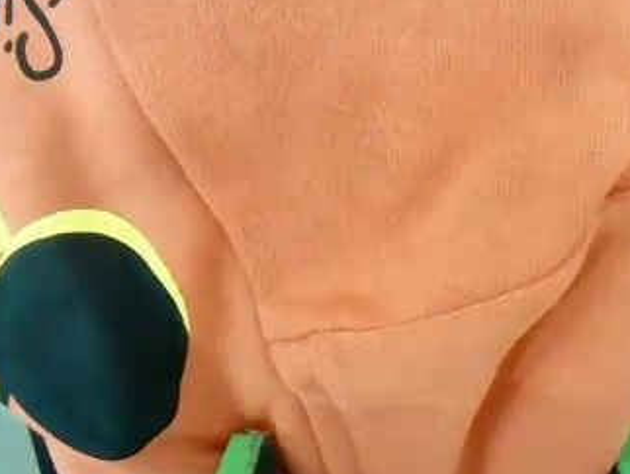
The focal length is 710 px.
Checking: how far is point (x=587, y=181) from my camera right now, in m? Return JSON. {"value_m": 0.096}
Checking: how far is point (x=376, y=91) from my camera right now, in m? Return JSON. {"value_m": 0.099}
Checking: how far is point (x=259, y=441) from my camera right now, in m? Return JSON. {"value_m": 0.126}
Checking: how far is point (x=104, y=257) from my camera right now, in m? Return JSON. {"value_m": 0.117}
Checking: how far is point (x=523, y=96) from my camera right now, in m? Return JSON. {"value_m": 0.095}
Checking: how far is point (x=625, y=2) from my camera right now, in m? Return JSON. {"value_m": 0.089}
